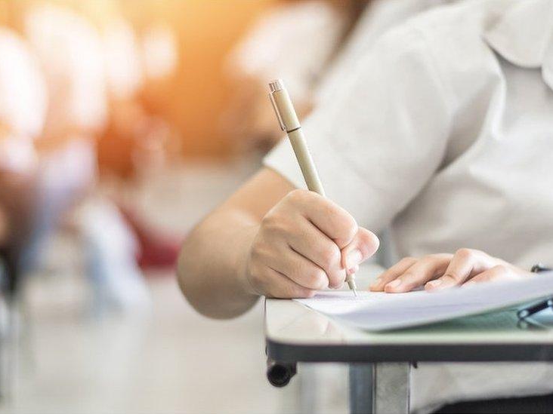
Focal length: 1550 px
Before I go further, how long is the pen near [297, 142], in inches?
5.4 in.

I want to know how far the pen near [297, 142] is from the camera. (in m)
Maybe 0.942 m.

